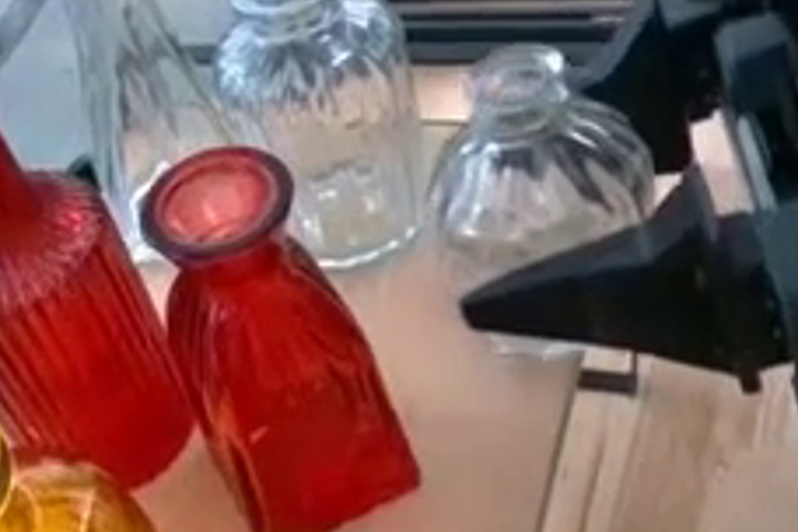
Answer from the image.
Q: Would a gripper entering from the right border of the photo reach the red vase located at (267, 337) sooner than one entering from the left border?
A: No
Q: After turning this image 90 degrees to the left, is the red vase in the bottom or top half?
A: Bottom
